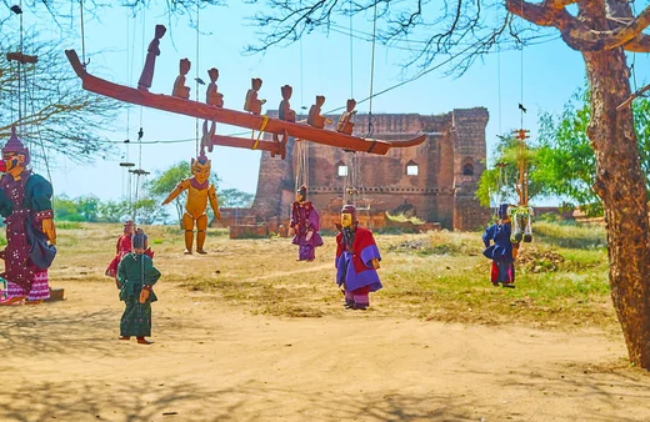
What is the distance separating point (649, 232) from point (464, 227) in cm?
2300

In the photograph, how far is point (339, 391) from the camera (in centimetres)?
576

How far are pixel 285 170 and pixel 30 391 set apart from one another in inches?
1112

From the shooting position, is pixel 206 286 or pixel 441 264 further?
pixel 441 264

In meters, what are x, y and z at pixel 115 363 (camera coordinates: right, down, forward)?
(-2.36, 1.73, 6.73)

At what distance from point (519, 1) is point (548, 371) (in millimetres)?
4011

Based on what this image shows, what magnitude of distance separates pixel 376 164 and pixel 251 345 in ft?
86.7

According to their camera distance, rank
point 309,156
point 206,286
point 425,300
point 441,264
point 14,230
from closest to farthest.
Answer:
point 14,230, point 425,300, point 206,286, point 441,264, point 309,156

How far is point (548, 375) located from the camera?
620 centimetres

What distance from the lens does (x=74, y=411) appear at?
500 centimetres

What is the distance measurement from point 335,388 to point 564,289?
834 cm

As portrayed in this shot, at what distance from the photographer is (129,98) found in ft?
14.5

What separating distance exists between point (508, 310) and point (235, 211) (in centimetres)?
1972

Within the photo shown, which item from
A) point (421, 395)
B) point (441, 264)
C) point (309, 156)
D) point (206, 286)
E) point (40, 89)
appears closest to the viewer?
point (421, 395)

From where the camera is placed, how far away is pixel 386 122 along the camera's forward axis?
33883mm

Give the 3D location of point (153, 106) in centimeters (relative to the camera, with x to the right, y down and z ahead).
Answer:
(-130, -79, 452)

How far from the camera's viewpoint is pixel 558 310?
10630 mm

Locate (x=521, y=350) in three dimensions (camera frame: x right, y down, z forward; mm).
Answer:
(2567, 1817, 7627)

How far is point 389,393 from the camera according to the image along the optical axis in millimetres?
5673

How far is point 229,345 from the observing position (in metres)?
7.98

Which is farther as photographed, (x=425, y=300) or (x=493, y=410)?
(x=425, y=300)

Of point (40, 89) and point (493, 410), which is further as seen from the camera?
point (40, 89)

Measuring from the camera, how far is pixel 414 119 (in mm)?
33870
